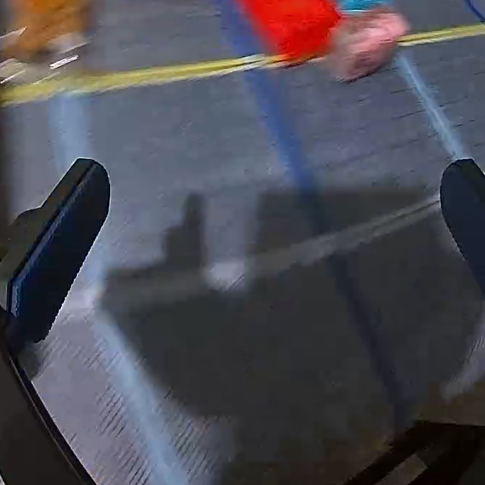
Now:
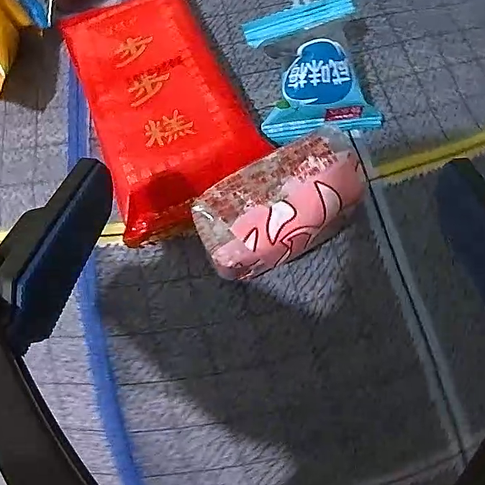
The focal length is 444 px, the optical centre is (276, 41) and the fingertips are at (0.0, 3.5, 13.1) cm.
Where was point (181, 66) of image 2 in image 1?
out of view
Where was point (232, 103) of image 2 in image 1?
out of view
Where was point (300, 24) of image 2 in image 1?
out of view
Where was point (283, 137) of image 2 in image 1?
[353, 15]
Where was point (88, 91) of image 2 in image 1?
out of view
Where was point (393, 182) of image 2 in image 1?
[407, 45]
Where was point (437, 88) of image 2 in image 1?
[416, 7]
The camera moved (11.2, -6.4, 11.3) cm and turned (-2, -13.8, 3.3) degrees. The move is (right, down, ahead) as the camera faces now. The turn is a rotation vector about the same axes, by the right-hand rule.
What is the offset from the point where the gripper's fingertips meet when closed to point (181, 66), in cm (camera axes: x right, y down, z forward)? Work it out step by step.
In image 1: out of view, so can't triangulate
Estimated depth ~ 16.4 cm
Right of the camera = (x - centre x) * depth / focal length = (181 - 276) * 16.4 / 444 = -3.5 cm
Down from the camera = (y - centre y) * depth / focal length = (66 - 41) * 16.4 / 444 = 0.9 cm
Offset = (right, down, depth) - fingertips = (-3.5, 0.9, 16.4) - (0.0, 3.5, 13.1) = (-3.5, -2.6, 3.3) cm
Would closing now pinch that exact spot? no
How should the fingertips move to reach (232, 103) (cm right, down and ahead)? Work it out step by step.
In image 1: out of view, so can't triangulate
Estimated depth ~ 15.5 cm
Right of the camera = (x - centre x) * depth / focal length = (232 - 276) * 15.5 / 444 = -1.5 cm
Down from the camera = (y - centre y) * depth / focal length = (103 - 41) * 15.5 / 444 = 2.2 cm
Offset = (right, down, depth) - fingertips = (-1.5, 2.2, 15.5) - (0.0, 3.5, 13.1) = (-1.5, -1.3, 2.4) cm
Would closing now pinch that exact spot? no
